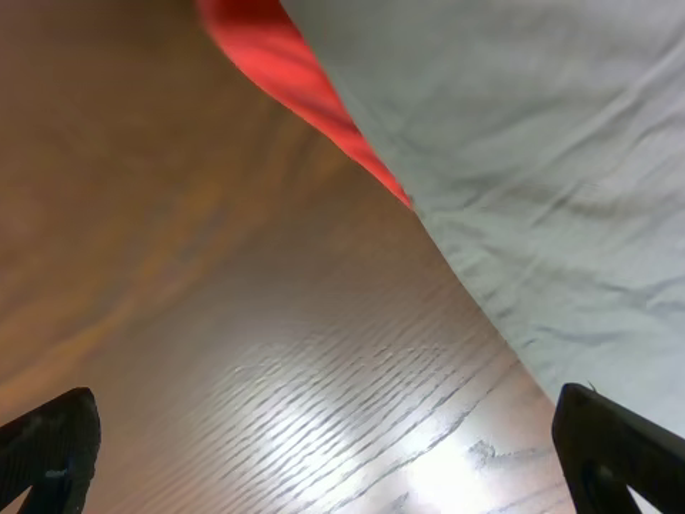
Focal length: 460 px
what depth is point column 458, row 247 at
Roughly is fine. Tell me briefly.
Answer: Depth: 25 centimetres.
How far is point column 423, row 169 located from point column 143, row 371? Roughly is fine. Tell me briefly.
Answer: Approximately 19 centimetres.
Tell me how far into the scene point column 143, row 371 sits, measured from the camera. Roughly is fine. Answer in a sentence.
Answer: I'd say 25 centimetres.
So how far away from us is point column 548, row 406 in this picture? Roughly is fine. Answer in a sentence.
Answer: The depth is 28 centimetres.
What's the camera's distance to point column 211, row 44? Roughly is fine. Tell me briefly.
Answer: Depth: 23 centimetres.
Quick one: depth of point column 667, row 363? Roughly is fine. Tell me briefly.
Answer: About 26 centimetres.
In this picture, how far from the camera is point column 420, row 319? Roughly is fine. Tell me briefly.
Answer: Roughly 26 centimetres from the viewpoint.
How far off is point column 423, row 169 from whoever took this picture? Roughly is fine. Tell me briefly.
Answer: 23 centimetres, roughly.
